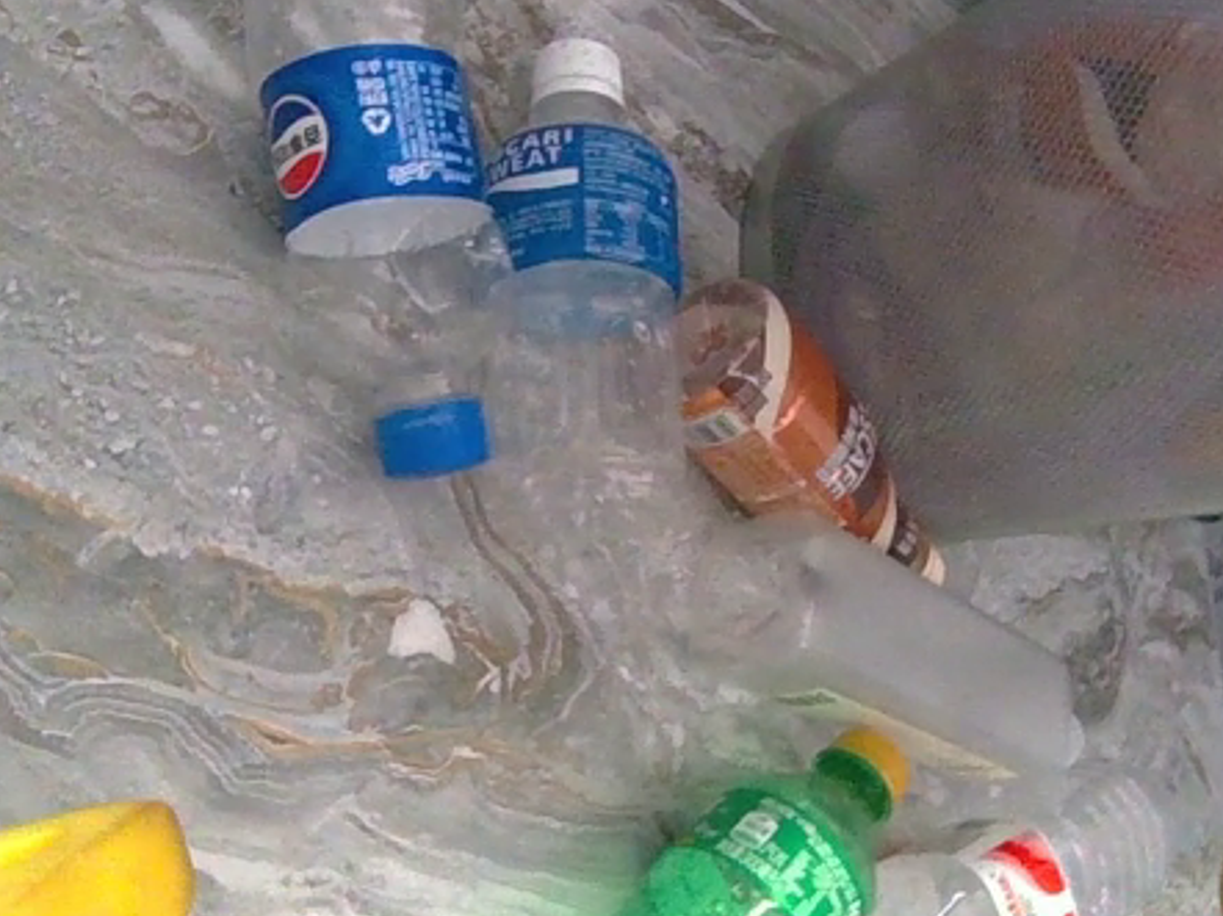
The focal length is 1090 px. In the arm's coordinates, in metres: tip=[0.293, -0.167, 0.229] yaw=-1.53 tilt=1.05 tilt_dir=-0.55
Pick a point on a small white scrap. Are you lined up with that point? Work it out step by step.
Small white scrap: at (416, 635)
Where the gripper would land, going straight down: (28, 852)
Error right in the image ≈ 0.090 m
Error up in the image ≈ 0.060 m
Image right, in the arm's axes = (cos(yaw), sin(yaw)) = (cos(-1.53), sin(-1.53)) = (0.041, -0.999)
Image up, in the arm's axes = (-sin(yaw), cos(yaw)) = (0.999, 0.041)
Move = error right × image right + error up × image up = 0.090 × (0.041, -0.999) + 0.060 × (0.999, 0.041) = (0.064, -0.087) m
New position = tip + move = (0.293, -0.167) + (0.064, -0.087) = (0.357, -0.254) m
Distance to move = √(0.064² + (-0.087)²) = 0.108 m
Lined up (within 0.02 m)? 0.108 ≥ 0.02, so no
